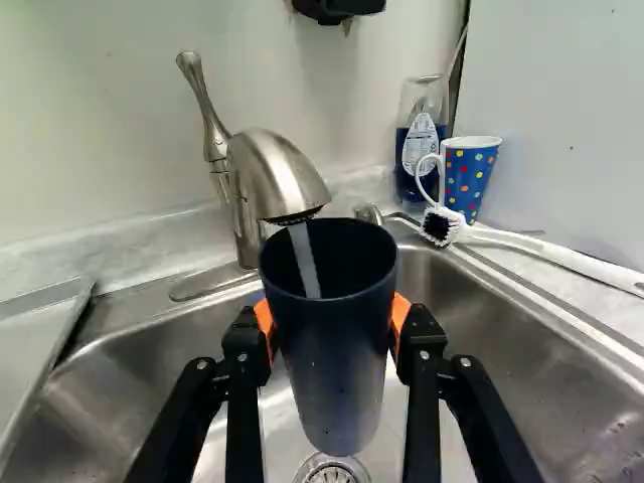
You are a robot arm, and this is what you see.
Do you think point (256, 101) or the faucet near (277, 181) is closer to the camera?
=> the faucet near (277, 181)
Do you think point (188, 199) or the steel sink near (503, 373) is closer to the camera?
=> the steel sink near (503, 373)
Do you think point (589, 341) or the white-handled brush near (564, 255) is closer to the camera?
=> point (589, 341)
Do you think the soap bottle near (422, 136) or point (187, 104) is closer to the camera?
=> point (187, 104)
